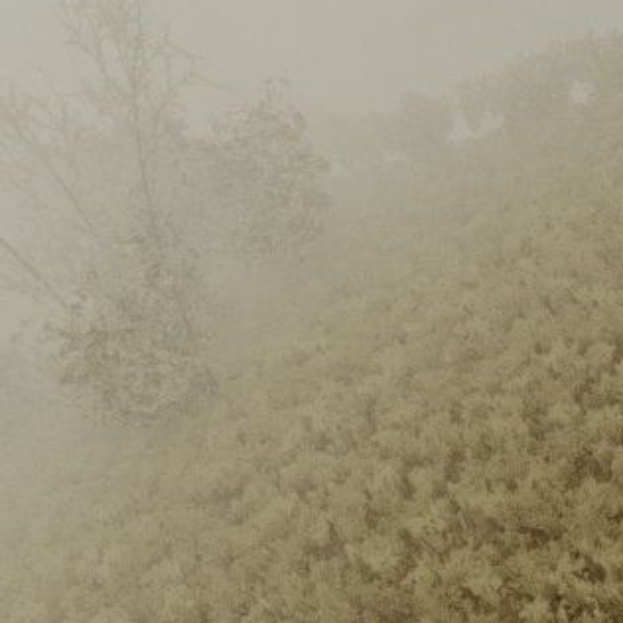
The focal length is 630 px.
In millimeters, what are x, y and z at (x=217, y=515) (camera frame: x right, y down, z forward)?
(-1596, 3341, 10999)

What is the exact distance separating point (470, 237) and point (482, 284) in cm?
270

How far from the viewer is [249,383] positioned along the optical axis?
13585 mm

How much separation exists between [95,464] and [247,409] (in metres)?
4.12

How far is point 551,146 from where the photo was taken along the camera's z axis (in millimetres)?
17228

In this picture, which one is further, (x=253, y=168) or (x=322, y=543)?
(x=253, y=168)

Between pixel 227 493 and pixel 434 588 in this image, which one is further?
pixel 227 493

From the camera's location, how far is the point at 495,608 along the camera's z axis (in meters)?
7.57

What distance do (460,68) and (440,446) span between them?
31670 millimetres

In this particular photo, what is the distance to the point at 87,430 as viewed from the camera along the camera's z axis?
15.6m

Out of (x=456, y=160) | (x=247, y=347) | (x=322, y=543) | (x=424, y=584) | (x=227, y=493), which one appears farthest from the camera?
(x=456, y=160)

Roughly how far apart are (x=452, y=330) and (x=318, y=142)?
17.4 metres

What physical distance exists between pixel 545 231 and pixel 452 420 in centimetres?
536

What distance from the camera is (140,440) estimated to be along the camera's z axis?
14.1 meters

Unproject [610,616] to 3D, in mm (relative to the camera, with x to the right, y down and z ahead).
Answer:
(3005, 3020, 6951)

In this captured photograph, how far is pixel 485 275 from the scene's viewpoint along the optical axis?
12.4m

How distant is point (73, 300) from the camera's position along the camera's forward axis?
26.5 metres

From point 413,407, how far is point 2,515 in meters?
9.51

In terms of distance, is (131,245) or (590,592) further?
(131,245)

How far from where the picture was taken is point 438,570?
7971mm

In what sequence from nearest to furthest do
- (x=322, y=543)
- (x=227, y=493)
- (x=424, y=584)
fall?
(x=424, y=584), (x=322, y=543), (x=227, y=493)
